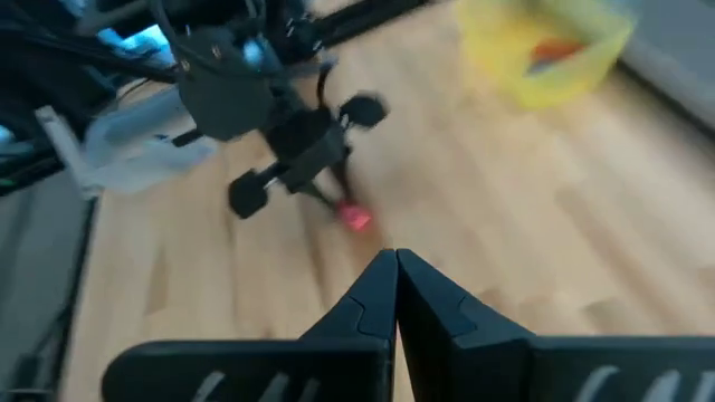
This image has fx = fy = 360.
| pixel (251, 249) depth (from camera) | 0.439 metres. |
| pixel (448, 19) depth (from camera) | 0.573 metres. |
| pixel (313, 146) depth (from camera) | 0.316 metres. |
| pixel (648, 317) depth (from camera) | 0.292 metres. |
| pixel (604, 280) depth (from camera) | 0.315 metres. |
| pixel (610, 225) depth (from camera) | 0.340 metres. |
